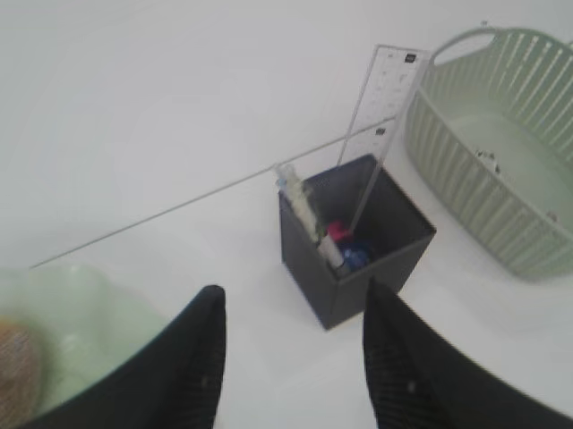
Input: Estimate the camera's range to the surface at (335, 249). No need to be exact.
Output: 26 cm
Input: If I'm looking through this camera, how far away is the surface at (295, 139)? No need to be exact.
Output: 44 cm
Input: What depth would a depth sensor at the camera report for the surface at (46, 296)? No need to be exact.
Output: 32 cm
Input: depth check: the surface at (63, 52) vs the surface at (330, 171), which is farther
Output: the surface at (63, 52)
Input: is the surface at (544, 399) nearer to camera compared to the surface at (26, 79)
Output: yes
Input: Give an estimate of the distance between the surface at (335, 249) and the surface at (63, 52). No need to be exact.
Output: 41 cm
